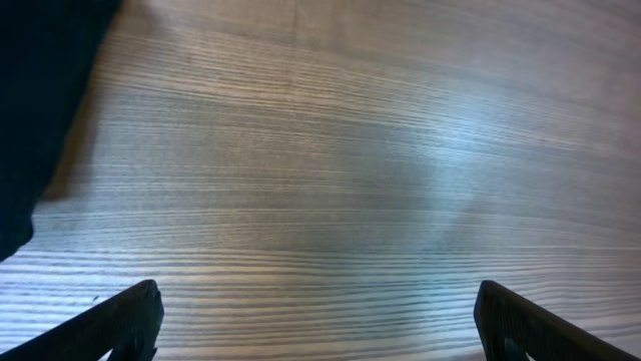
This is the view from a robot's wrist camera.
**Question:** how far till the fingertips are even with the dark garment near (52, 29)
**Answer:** About 12.5 centimetres

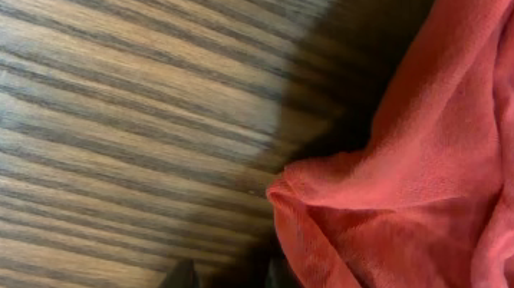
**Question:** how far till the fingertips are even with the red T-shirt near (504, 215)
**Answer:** About 4.9 centimetres

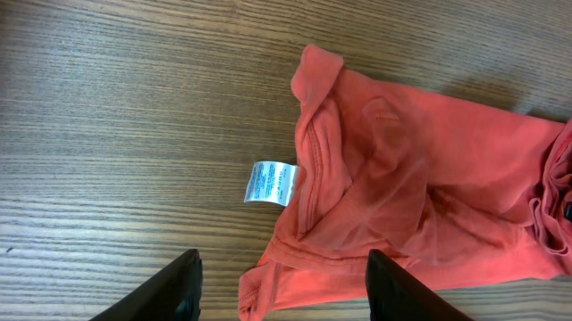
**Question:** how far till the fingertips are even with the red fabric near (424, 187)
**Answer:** About 12.1 centimetres

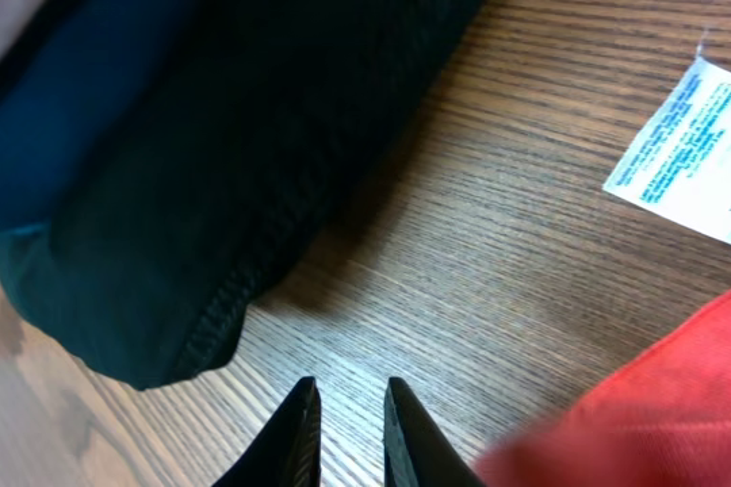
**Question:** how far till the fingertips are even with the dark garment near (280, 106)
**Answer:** About 5.6 centimetres

